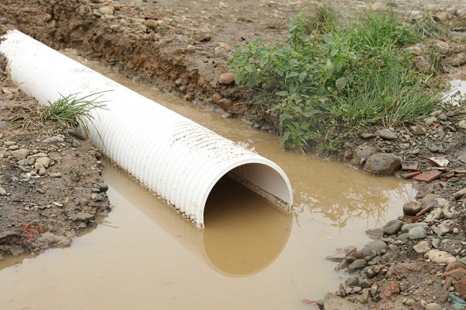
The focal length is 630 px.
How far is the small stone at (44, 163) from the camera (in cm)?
512.1
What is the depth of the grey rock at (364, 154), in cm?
577.3
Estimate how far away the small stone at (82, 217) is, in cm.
468.4
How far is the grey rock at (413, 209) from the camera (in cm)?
484.4
